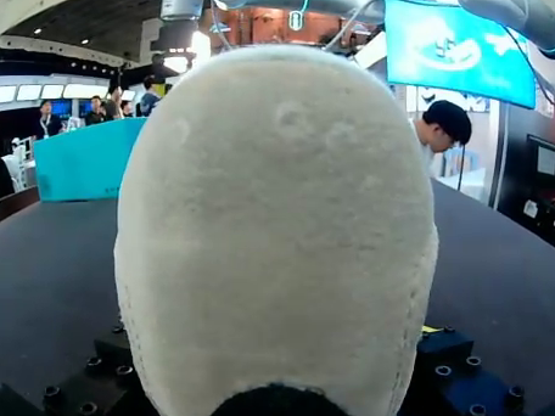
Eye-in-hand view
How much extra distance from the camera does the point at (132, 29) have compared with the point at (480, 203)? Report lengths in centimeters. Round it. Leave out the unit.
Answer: 418
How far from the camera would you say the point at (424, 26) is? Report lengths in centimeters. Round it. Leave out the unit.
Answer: 114
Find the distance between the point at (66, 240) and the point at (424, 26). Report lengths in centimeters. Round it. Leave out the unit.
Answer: 193
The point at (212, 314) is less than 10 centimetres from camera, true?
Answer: Yep
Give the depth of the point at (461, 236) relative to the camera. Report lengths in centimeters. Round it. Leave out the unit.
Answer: 25
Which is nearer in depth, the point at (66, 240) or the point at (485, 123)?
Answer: point at (66, 240)
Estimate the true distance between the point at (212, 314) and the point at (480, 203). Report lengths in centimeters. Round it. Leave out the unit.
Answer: 52
